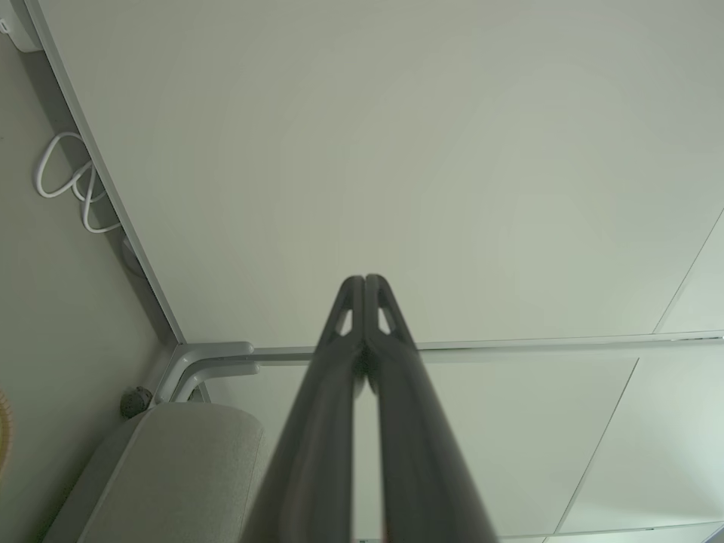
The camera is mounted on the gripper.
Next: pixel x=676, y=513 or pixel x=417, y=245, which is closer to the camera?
Pixel x=417, y=245
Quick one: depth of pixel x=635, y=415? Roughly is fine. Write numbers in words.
Forty-two inches
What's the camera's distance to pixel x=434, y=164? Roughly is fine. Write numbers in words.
Twenty-six inches
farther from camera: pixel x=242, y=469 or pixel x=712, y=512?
Pixel x=712, y=512
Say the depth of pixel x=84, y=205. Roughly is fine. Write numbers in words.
Twenty-eight inches
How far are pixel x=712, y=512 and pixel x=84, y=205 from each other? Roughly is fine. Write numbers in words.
Ninety-five inches
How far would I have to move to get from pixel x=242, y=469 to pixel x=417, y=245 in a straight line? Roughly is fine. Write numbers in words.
Twenty inches
